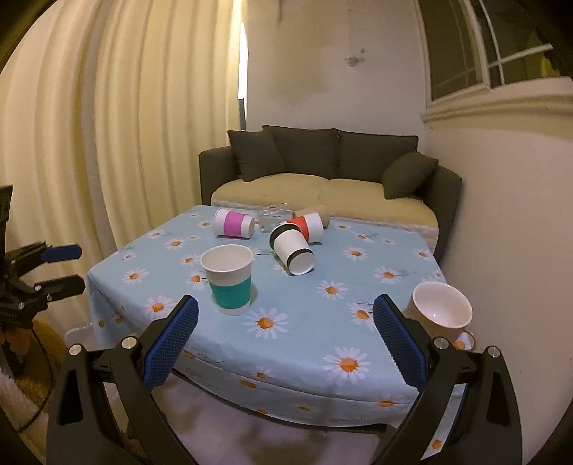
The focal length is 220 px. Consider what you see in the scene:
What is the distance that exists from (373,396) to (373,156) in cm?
131.3

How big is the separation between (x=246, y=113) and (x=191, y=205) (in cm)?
88.4

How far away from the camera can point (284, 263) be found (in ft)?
1.35

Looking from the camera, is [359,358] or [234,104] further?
[234,104]

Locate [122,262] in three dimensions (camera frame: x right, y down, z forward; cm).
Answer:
(-39.0, 6.0, 42.5)

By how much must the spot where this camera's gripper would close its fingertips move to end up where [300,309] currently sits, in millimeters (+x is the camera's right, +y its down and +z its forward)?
(24, 76, 200)

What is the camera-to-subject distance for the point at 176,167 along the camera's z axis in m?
1.14

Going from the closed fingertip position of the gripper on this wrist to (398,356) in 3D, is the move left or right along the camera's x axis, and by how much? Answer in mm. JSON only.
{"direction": "right", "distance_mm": 48}

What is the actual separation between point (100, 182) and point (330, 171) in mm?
1303

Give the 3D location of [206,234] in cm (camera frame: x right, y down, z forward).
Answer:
(-20.9, -0.7, 56.6)

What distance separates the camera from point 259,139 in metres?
1.24

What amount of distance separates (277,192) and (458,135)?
95.9 centimetres

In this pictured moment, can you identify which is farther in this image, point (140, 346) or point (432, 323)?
point (432, 323)

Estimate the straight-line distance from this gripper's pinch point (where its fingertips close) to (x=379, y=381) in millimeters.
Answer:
196

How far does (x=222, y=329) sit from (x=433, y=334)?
28.5 centimetres

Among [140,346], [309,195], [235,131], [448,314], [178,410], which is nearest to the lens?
[140,346]

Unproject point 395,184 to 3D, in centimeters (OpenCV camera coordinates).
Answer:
(55.6, -26.6, 97.3)

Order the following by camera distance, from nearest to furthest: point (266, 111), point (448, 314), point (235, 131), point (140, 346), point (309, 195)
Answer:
point (140, 346) < point (448, 314) < point (309, 195) < point (235, 131) < point (266, 111)

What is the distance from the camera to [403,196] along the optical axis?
97.1 cm

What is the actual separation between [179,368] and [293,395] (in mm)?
291

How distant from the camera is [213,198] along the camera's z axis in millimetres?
1107

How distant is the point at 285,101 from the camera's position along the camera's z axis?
1.42m

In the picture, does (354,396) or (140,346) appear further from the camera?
(354,396)

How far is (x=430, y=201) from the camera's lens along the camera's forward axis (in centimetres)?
89.5

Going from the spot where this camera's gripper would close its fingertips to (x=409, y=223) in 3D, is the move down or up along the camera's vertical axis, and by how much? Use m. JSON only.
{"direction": "up", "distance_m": 0.097}

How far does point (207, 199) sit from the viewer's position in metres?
1.15

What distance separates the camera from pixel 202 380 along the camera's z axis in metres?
0.35
